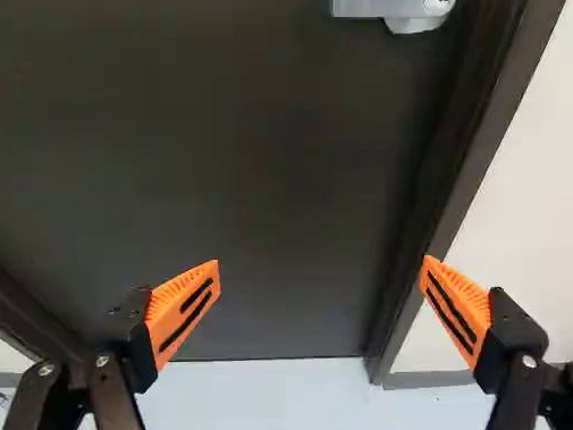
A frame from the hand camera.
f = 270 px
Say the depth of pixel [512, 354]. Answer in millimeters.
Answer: 102mm
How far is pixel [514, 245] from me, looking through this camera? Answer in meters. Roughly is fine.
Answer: 0.46m
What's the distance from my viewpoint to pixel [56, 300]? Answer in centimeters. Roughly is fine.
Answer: 77cm
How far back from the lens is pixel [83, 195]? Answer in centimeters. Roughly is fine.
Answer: 52cm
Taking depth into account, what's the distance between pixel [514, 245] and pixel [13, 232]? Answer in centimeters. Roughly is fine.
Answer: 98cm
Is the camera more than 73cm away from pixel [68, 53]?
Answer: no
